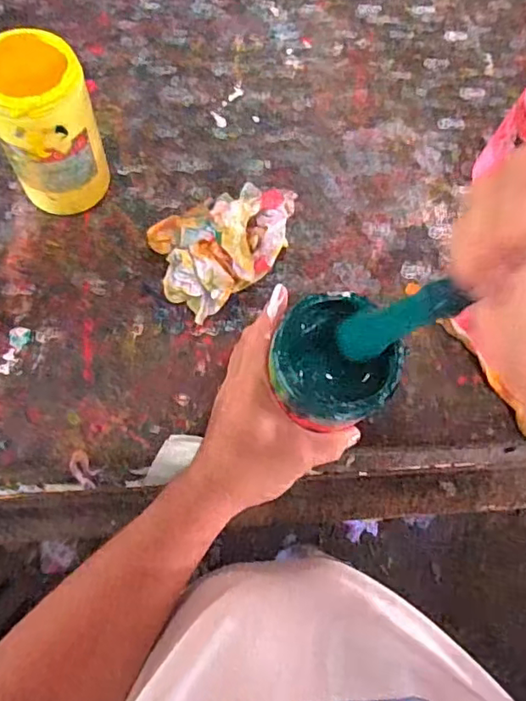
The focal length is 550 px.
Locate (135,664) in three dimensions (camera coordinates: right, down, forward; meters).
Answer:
(-0.084, 0.205, 0.373)

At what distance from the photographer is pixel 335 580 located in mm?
418

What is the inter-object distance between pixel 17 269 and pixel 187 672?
0.42 m

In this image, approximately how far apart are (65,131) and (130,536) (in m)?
0.35

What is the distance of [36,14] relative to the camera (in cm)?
68.8

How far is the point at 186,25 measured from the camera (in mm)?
696

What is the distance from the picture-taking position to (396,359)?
40.2 centimetres

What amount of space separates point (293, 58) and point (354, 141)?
14.7 cm

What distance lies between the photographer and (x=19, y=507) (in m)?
0.50

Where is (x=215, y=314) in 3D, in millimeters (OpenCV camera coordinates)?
(-49, -38, 563)

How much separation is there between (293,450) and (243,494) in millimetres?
51

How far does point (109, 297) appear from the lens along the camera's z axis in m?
0.57

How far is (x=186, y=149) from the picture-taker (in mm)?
632

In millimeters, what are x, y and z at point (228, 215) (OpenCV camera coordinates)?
(-34, -135, 538)

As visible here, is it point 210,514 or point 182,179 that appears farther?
point 182,179

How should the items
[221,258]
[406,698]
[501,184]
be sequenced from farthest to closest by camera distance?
[221,258] → [406,698] → [501,184]

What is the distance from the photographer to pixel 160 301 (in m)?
0.57

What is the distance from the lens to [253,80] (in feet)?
2.21

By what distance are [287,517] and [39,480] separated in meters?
0.24

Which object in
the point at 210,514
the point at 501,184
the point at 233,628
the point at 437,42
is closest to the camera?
the point at 501,184

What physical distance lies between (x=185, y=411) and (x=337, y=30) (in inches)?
21.31

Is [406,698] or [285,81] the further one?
[285,81]

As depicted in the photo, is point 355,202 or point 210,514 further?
point 355,202
